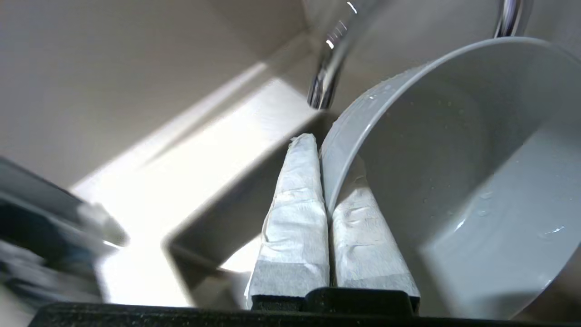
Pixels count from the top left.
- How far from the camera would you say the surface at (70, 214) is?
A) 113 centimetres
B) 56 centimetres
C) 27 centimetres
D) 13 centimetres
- B
